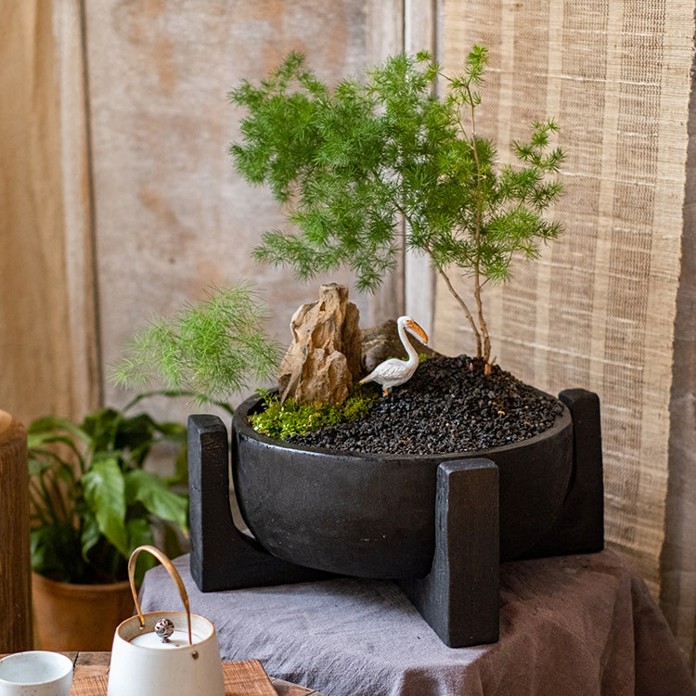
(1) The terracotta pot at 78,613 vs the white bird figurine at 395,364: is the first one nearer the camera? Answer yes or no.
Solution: No
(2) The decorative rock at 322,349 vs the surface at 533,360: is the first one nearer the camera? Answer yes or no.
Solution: Yes
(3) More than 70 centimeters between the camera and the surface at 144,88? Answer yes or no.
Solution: Yes
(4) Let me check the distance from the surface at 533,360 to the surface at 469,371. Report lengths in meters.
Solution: 0.276 meters
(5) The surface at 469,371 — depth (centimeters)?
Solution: 125.0 centimeters
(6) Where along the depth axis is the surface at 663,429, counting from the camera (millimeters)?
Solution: 1420 millimeters
